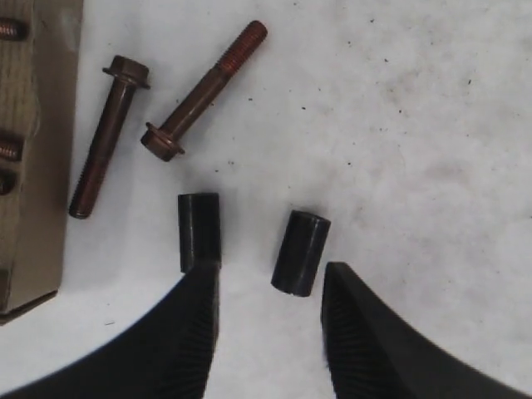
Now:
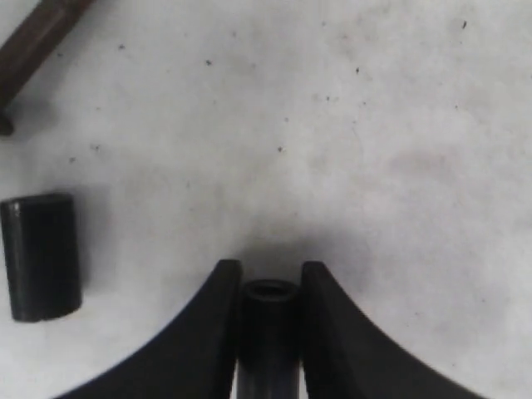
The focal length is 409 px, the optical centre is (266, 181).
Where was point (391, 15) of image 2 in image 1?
[421, 77]
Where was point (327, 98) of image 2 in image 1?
[380, 129]
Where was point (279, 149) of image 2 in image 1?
[349, 163]
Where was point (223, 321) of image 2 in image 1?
on the gripper
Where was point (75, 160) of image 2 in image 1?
[217, 171]
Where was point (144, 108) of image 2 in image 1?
[262, 137]
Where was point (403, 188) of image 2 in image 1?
[434, 189]
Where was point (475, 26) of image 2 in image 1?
[478, 82]
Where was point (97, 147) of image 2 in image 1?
[232, 163]
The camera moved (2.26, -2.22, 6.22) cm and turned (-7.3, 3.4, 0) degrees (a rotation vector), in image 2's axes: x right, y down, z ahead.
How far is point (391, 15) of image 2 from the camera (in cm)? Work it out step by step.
In image 1: (421, 77)
Lens distortion: small
Without the rotation = (421, 77) rotated by (7.3, -3.4, 0) degrees = (400, 22)
Shift in x = 400 − 391 = 9 px, too small to triangulate
Depth ≈ 11.7 cm
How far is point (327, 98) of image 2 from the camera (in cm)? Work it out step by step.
In image 1: (380, 129)
Lens distortion: small
Without the rotation = (380, 129) rotated by (7.3, -3.4, 0) degrees = (357, 76)
Shift in x = 357 − 327 = 30 px
Pixels from centre = 357 − 266 = 91 px
Depth = (focal length × move right − pixels from centre × move ahead) ÷ shift = (409 × 2.26 − 91 × 6.22) ÷ 30 = (924.34 − 566.02) ÷ 30 = 358.32 ÷ 30 = 11.9 cm
